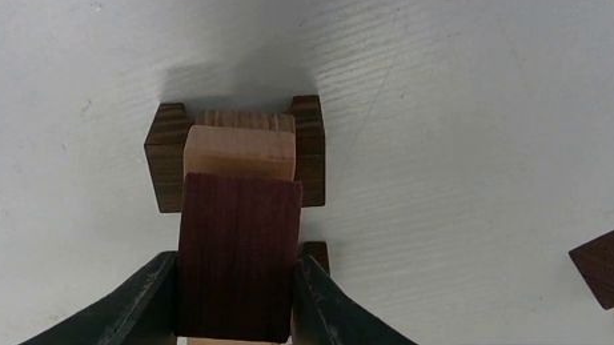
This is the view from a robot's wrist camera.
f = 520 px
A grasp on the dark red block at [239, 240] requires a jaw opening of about 3 centimetres.
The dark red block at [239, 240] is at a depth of 14 centimetres.
